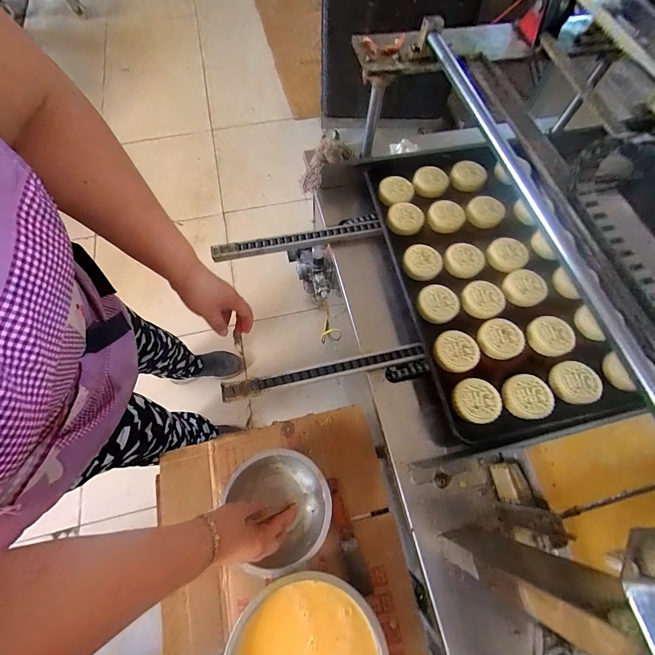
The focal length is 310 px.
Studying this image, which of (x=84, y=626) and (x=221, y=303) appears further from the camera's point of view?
(x=221, y=303)

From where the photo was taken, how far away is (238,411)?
45.73 inches

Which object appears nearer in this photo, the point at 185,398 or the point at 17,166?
the point at 17,166

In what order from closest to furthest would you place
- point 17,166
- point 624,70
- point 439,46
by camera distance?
1. point 17,166
2. point 439,46
3. point 624,70

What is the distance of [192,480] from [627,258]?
771mm

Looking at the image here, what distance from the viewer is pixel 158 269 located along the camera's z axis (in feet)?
1.384

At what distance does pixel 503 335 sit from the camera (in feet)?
1.784

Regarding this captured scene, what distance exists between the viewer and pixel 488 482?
503mm

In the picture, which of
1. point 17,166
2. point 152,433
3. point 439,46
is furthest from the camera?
point 152,433

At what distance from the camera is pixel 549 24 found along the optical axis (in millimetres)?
599

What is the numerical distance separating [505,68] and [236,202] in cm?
125.0

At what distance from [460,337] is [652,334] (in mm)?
230

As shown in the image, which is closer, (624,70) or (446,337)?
(446,337)

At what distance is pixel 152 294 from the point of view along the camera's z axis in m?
1.364

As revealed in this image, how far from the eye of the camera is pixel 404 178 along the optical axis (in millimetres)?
668

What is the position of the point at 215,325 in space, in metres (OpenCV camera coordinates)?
(-0.174, -0.003, 0.483)

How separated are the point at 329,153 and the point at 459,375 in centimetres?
55.4

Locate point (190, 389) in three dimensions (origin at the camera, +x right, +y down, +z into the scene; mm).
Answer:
(-530, 237, 1206)

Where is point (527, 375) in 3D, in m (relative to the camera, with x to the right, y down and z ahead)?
(0.334, 0.080, 0.520)

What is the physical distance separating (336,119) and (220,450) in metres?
1.607

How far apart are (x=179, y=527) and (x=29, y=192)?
0.387m

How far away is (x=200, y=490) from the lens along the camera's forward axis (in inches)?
23.54

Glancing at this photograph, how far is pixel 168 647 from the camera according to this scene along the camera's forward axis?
0.510m
